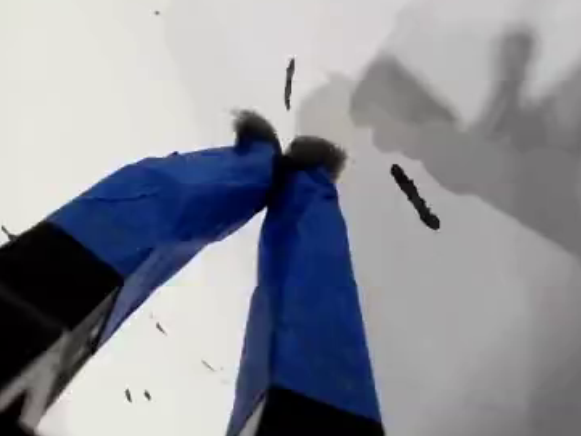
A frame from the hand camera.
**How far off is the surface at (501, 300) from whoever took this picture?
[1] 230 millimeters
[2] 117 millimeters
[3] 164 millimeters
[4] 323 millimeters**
[3]

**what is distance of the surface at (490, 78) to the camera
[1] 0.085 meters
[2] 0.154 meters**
[2]

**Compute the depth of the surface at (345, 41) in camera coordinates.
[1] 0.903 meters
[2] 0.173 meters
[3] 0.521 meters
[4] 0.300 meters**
[2]

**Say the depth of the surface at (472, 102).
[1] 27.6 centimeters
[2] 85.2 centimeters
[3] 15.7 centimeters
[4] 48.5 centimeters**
[3]

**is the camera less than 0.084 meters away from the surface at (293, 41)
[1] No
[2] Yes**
[1]

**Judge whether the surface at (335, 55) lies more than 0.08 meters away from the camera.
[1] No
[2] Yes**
[2]

